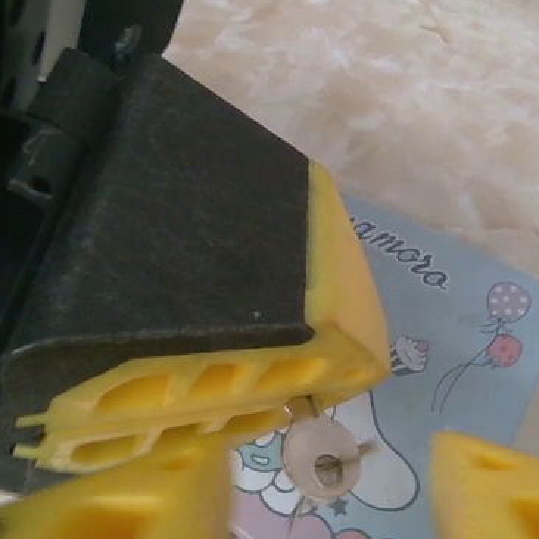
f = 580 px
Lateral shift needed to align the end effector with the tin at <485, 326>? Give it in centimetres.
right by 5.6 centimetres

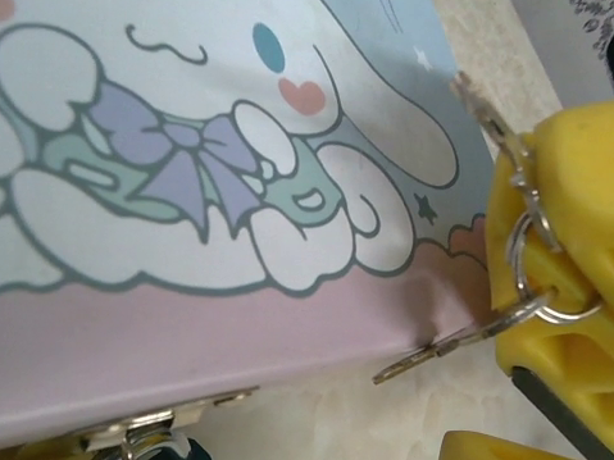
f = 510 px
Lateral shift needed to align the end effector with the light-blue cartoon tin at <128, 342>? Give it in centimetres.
left by 1.3 centimetres

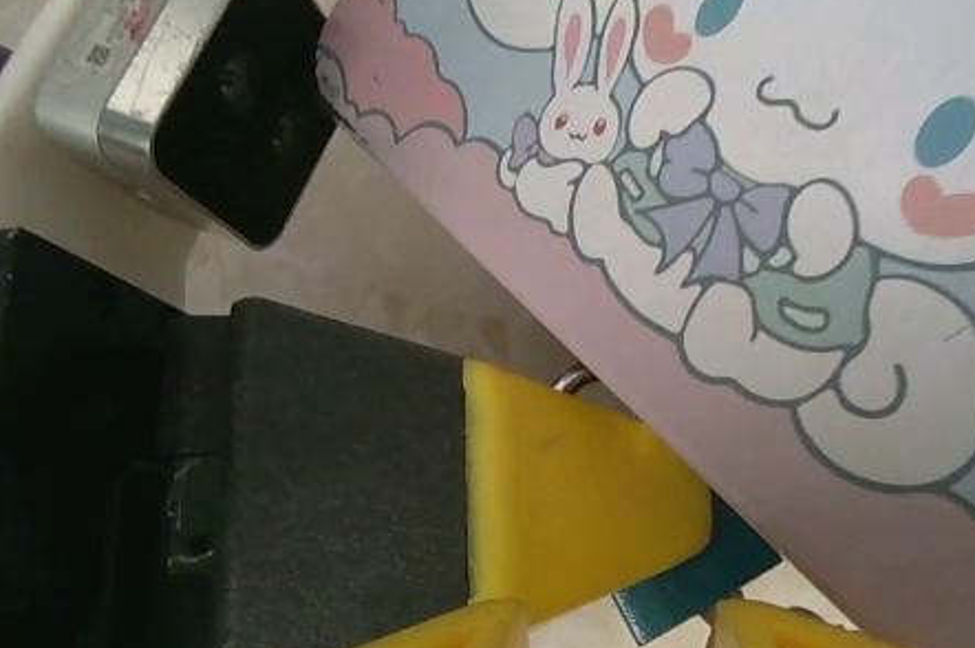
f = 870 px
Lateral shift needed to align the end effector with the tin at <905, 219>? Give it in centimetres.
right by 2.9 centimetres

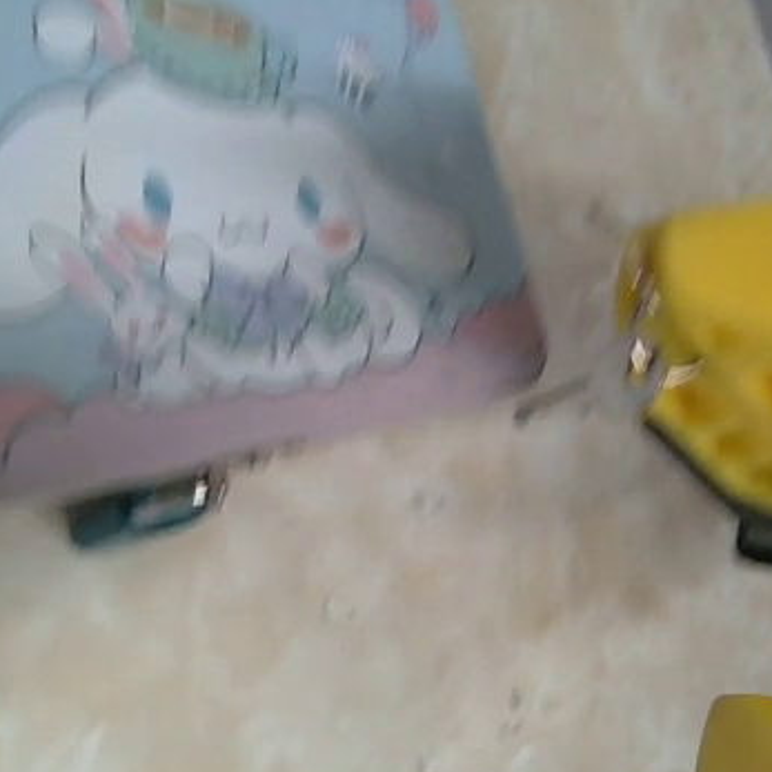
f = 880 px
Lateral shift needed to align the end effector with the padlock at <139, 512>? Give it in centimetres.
left by 4.0 centimetres

